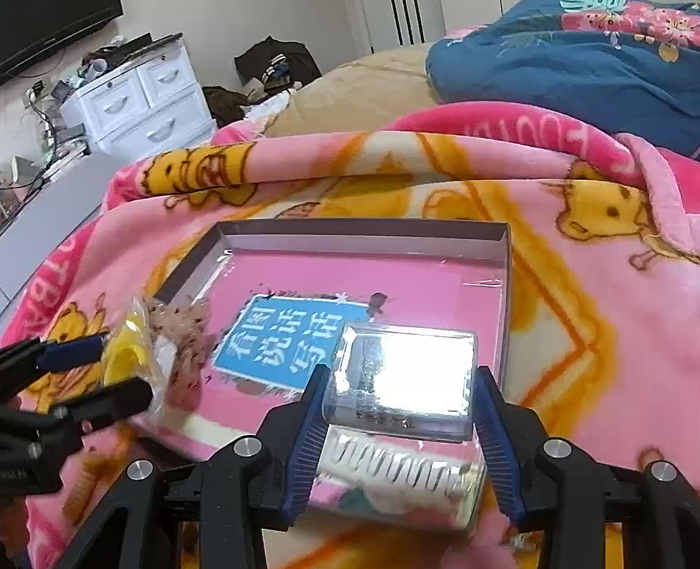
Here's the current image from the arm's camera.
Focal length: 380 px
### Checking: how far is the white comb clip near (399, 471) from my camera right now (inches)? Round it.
6 inches.

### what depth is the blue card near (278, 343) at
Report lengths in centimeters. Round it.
29 centimeters.

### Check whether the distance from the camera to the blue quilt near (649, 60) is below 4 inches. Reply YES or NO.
NO.

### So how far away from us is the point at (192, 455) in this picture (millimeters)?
198 millimeters.

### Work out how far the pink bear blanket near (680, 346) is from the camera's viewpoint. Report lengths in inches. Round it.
7 inches.

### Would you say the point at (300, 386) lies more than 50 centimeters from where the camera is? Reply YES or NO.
NO.

